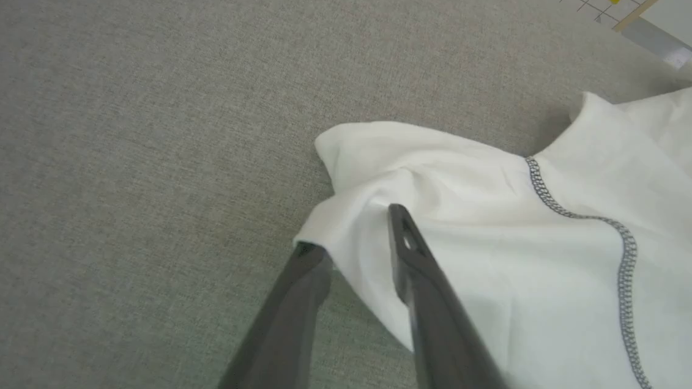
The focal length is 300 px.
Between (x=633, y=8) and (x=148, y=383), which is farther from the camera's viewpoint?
(x=633, y=8)

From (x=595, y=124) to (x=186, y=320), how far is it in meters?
0.251

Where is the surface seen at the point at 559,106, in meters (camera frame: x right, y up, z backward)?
(0.146, 0.060, -0.200)

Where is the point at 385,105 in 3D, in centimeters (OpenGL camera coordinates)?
(2.2, 5.1, -17.3)

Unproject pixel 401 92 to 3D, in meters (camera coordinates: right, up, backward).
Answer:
(0.033, 0.061, -0.178)

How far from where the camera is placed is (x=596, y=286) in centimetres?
16.0

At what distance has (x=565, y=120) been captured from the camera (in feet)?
0.646

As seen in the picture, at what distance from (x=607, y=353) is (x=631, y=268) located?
49 millimetres

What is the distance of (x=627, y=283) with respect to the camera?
161 mm

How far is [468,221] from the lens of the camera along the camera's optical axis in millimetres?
157

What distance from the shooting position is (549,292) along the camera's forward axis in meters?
0.155

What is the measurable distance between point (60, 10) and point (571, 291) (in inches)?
12.76

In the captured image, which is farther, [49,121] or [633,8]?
[633,8]

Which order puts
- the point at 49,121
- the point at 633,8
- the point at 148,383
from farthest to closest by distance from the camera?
the point at 633,8
the point at 49,121
the point at 148,383

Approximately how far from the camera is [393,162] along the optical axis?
0.152 m

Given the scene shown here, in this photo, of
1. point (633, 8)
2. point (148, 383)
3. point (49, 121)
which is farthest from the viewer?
point (633, 8)

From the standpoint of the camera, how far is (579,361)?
153 mm

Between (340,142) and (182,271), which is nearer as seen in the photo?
(182,271)

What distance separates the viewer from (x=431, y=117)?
17.6cm

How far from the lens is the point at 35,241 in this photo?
0.128m

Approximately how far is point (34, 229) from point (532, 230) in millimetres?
238

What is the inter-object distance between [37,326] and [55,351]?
0.044 ft

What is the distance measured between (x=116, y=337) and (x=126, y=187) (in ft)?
0.216
